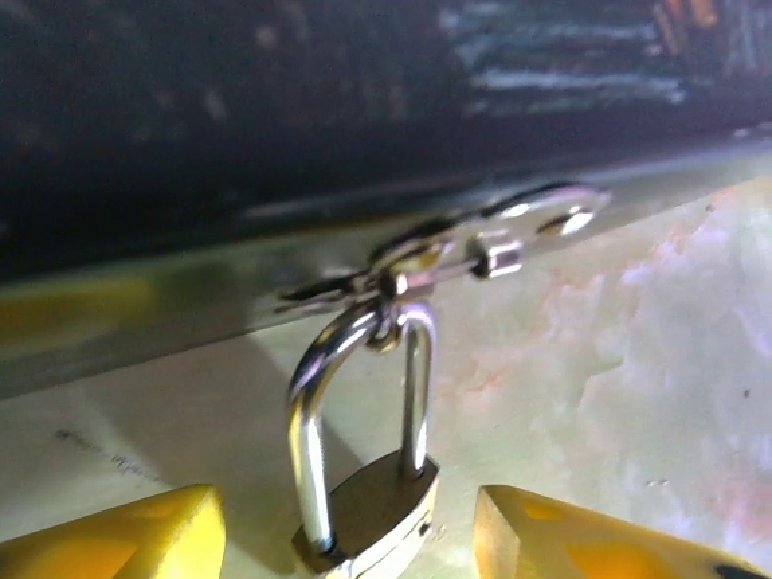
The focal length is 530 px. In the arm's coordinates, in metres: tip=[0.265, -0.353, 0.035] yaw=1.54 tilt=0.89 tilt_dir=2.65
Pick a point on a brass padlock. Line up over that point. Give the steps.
Brass padlock: pixel (376, 509)
Spot straight below the gripper: (348, 478)
Gap right in the picture ≈ 0.002 m
Gap up in the picture ≈ -0.005 m
Picture right, in the arm's axes = (cos(yaw), sin(yaw)) = (cos(1.54), sin(1.54)) = (0.031, 1.000)
Picture up, in the arm's axes = (-sin(yaw), cos(yaw)) = (-1.000, 0.031)
Move = gap right × picture right + gap up × picture up = 0.002 × (0.031, 1.000) + (-0.005) × (-1.000, 0.031) = (0.005, 0.002) m
Goal = tip + move = (0.265, -0.353) + (0.005, 0.002) = (0.270, -0.351) m
Distance to move = √(0.005² + 0.002²) = 0.005 m
Lined up already (within 0.02 m)? 0.005 < 0.02, so yes
